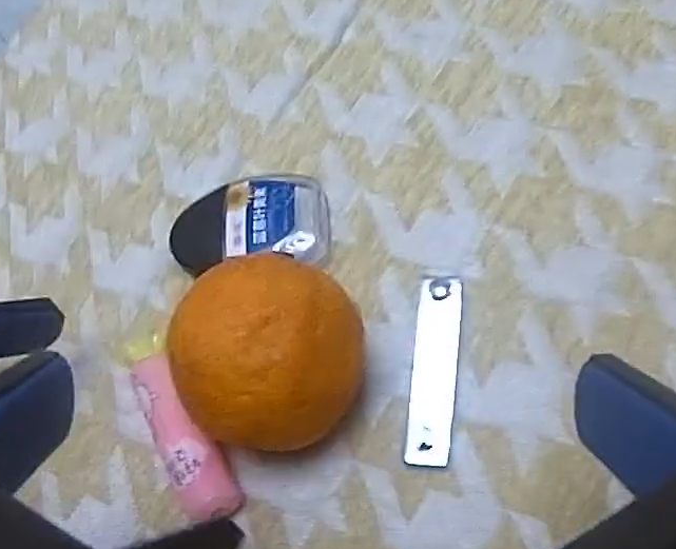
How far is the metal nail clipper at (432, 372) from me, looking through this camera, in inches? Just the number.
8.9

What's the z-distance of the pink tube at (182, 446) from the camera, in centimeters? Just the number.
21.7

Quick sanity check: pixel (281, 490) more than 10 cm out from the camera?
Yes

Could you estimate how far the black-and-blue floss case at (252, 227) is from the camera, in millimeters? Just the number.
251

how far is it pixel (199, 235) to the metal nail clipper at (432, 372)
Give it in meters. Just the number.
0.089

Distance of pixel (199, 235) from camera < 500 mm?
Yes

